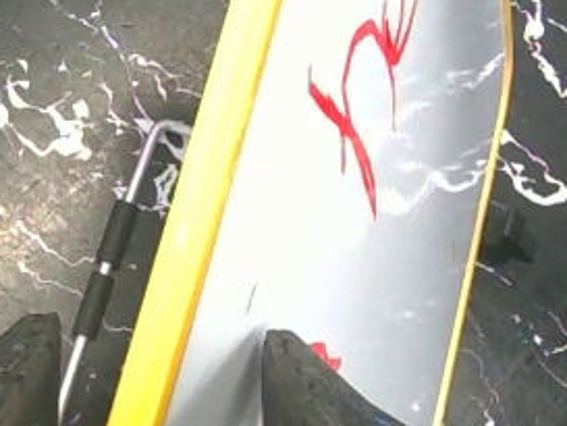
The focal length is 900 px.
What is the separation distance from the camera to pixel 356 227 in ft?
0.609

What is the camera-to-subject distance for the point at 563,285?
0.425 metres

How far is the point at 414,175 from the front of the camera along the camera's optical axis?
0.743 ft

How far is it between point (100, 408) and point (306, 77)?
0.248m

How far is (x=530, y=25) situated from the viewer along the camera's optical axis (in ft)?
1.448

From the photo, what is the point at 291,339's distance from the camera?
134 millimetres

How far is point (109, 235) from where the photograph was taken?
36.8 centimetres

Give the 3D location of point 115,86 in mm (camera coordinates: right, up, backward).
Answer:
(-72, 54, -379)

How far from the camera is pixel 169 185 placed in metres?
0.379

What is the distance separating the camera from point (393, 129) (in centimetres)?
20.2

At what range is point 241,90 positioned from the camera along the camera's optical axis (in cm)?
12.4

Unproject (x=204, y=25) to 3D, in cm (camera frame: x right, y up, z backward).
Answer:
(-3.6, 8.2, -39.5)

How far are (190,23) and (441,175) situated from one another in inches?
6.97

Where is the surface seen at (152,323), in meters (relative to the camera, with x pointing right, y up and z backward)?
(-0.017, -0.014, -0.114)
